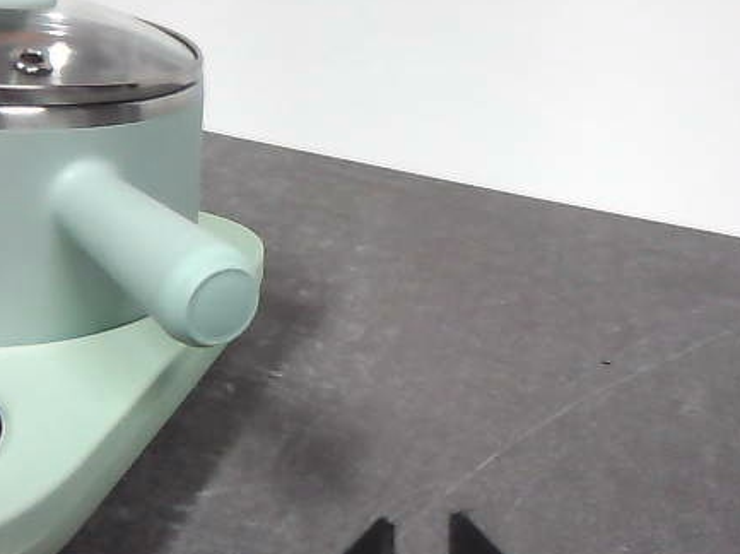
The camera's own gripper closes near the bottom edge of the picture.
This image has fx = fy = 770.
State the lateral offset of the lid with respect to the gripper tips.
left by 13.0cm
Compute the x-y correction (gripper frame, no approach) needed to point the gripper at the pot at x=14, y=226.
left by 13.6cm, up by 1.9cm
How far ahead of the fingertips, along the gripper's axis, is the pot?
15.4cm
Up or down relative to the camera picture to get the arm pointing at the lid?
up
